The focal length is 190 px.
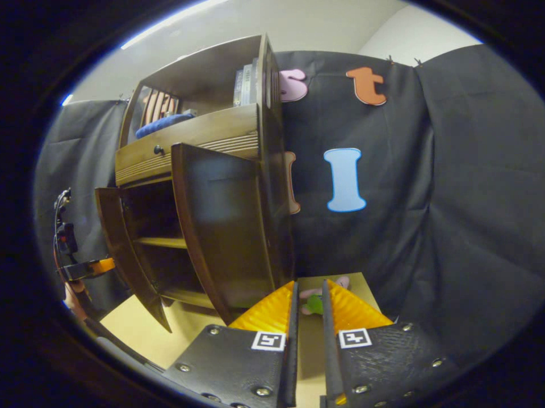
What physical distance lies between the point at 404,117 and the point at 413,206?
494mm

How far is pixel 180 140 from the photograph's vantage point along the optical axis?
0.39m

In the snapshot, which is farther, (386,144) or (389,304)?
(389,304)

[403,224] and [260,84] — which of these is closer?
[260,84]

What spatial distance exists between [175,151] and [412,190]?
88.7cm

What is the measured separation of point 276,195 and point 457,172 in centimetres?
72.5

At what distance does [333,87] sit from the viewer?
0.64m

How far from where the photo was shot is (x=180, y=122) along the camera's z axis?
379mm

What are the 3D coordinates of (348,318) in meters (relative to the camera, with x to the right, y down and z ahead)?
(0.039, 0.074, 0.075)

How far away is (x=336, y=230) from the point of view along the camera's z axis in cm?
74.0

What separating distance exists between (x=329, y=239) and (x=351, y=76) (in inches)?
35.72

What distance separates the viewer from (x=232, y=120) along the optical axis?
361 mm

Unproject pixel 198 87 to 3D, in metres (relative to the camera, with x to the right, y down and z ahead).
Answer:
(-0.395, -0.632, 0.654)

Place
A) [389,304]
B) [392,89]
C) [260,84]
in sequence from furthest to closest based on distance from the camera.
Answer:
[389,304], [392,89], [260,84]

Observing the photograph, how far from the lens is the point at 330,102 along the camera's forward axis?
2.147 ft

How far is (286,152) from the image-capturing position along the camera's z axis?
70.7cm

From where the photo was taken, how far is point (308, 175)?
28.34 inches

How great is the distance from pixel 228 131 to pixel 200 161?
0.901 feet

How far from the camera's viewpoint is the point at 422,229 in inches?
25.69

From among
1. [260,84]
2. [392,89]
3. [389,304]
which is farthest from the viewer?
[389,304]

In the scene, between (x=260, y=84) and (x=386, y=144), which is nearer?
(x=260, y=84)

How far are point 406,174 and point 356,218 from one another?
33.1 cm

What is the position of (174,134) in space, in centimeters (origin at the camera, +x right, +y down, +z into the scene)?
(-26.5, -20.2, 38.8)
